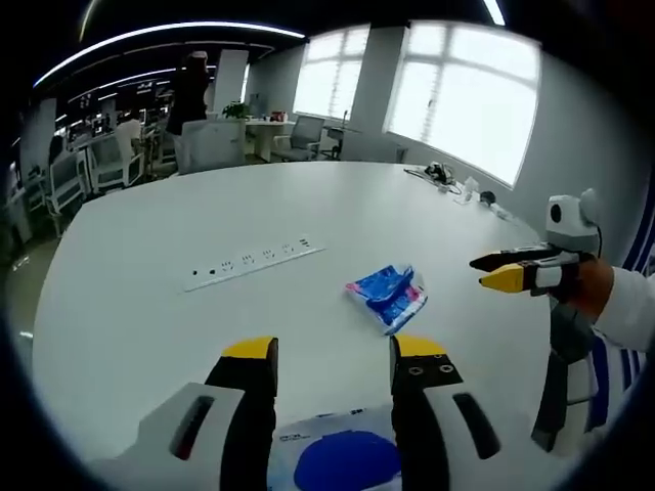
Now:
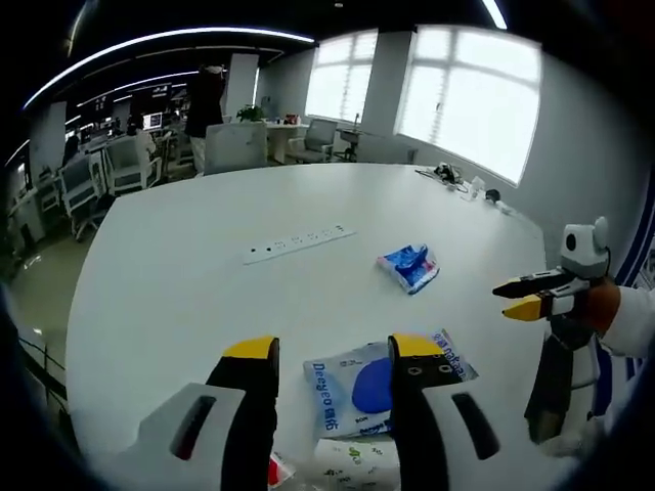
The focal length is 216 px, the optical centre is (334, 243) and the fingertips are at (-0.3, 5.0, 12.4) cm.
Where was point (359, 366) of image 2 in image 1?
[305, 442]
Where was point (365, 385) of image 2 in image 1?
[310, 466]
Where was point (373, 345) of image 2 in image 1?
[325, 417]
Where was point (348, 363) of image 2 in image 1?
[290, 437]
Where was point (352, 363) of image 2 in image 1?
[296, 438]
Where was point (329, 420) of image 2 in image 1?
out of view
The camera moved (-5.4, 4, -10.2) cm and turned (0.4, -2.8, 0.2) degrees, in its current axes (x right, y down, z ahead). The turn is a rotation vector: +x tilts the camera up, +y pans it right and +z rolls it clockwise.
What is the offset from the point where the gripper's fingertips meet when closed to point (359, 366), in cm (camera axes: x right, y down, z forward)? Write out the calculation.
Same point in image 1: (305, 442)
Lens distortion: too large to triangulate
Estimated depth ≈ 24.8 cm
Right of the camera ≈ 3.3 cm
Down from the camera ≈ 16.0 cm
From the fingertips = (right, down, depth) - fingertips = (3.3, 16.0, 24.8) - (-0.3, 5.0, 12.4) = (3.6, 11.0, 12.4) cm
If I closed now, would that point be between the fingertips? no
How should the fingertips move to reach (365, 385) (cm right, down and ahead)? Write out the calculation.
Same point in image 1: (310, 466)
Lens distortion: too large to triangulate
Estimated depth ≈ 22.2 cm
Right of the camera ≈ 3.9 cm
Down from the camera ≈ 17.3 cm
From the fingertips = (right, down, depth) - fingertips = (3.9, 17.3, 22.2) - (-0.3, 5.0, 12.4) = (4.2, 12.3, 9.8) cm
If I closed now, would that point be between the fingertips? no
